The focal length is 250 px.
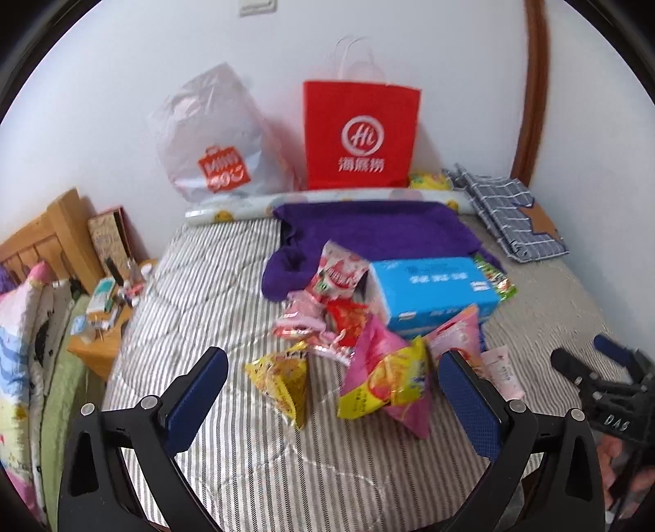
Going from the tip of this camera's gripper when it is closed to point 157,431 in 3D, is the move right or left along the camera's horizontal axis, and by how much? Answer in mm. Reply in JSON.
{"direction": "left", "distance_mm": 52}

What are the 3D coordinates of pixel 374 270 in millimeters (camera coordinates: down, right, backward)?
(-10, 49, -292)

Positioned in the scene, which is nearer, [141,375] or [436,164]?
[141,375]

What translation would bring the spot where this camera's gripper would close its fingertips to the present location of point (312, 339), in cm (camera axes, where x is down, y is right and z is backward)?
(3.0, -2.1, -13.8)

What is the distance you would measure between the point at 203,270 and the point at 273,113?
1.303 ft

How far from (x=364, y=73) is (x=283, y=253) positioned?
0.48m

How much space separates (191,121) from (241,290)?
310 millimetres

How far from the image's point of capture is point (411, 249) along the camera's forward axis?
415mm

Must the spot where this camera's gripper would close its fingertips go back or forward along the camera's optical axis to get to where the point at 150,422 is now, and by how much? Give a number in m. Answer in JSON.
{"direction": "back", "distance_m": 0.079}

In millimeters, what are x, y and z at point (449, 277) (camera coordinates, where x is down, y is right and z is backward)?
(-2, 140, -281)

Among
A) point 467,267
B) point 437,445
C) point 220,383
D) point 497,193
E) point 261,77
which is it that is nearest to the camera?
point 220,383

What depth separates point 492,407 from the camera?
0.205 ft

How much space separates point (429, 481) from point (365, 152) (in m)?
0.55

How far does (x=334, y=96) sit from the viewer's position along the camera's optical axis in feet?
1.27

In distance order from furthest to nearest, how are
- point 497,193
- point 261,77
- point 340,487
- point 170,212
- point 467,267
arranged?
point 170,212 > point 497,193 > point 261,77 > point 467,267 > point 340,487

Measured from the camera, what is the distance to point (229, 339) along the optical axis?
282 mm

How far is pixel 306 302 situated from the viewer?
289mm

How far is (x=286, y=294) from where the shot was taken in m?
0.32

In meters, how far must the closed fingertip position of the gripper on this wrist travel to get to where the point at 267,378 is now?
0.10

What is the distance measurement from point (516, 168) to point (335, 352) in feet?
2.73

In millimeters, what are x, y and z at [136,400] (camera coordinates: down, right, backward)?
(142, -229, -202)

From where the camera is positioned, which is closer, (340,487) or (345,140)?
(340,487)

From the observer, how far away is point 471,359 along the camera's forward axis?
0.20 meters

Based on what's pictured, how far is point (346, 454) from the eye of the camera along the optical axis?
0.19m

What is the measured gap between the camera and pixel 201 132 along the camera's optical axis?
1.134ft

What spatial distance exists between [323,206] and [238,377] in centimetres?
34.1

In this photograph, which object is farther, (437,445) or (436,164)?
(436,164)
